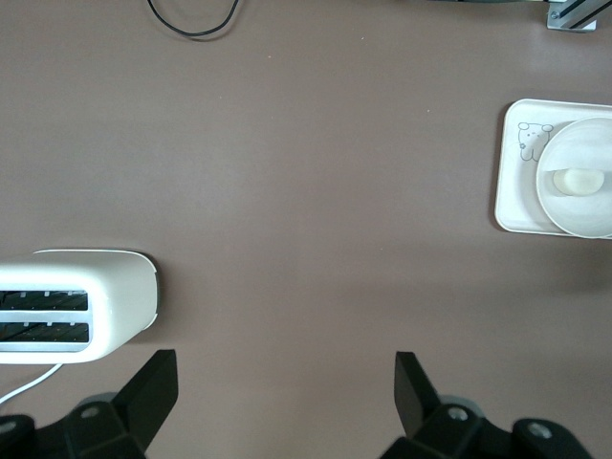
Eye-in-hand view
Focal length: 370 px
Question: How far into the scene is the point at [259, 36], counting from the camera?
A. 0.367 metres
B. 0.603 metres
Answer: B

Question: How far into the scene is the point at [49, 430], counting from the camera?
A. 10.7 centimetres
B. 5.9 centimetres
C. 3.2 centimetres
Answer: A

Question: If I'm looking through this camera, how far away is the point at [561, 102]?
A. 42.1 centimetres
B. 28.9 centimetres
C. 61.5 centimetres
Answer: C

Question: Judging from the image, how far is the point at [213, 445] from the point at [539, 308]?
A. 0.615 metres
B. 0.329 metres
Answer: A

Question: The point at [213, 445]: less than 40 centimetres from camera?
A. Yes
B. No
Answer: B

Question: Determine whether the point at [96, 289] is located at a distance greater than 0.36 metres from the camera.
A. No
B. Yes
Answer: B

